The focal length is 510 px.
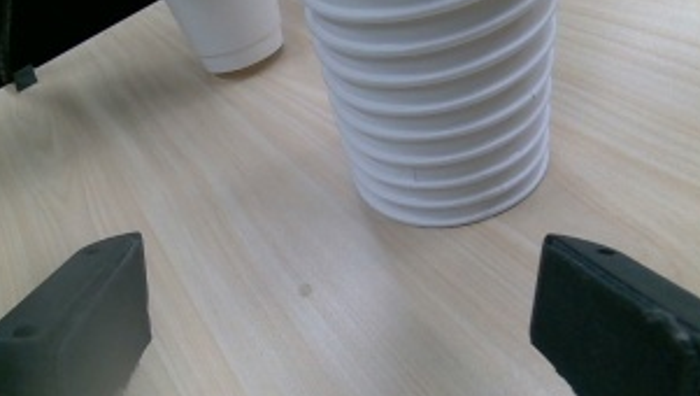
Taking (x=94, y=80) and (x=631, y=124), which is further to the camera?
(x=94, y=80)

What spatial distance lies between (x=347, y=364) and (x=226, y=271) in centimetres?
7.6

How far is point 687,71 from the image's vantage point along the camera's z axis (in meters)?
0.253

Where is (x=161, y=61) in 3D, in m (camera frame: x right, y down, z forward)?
(-0.152, -0.109, 0.398)

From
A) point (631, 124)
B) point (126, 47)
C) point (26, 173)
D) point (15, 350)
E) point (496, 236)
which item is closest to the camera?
point (15, 350)

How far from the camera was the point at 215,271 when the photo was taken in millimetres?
227

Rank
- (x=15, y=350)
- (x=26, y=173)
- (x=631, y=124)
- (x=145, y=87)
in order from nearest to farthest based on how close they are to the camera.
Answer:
1. (x=15, y=350)
2. (x=631, y=124)
3. (x=26, y=173)
4. (x=145, y=87)

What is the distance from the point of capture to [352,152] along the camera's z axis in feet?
0.716

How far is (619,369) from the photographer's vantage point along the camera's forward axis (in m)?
0.078

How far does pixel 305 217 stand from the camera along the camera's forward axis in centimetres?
23.8

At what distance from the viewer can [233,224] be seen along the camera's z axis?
0.246m

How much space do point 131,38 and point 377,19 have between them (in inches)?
14.67

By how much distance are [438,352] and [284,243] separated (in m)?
0.087

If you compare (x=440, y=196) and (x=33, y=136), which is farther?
(x=33, y=136)

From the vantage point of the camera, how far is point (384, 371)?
0.176 metres

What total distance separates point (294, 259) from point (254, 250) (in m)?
0.022

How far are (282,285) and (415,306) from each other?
5.7 cm

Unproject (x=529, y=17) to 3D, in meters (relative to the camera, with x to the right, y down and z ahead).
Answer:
(0.054, -0.055, 0.165)

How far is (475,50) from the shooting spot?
0.164 m

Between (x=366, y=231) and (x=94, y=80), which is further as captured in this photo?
(x=94, y=80)

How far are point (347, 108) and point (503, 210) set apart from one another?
0.253 ft

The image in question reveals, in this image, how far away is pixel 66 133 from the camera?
356 millimetres

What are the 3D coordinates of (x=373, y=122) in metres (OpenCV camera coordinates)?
(0.008, -0.028, 0.190)
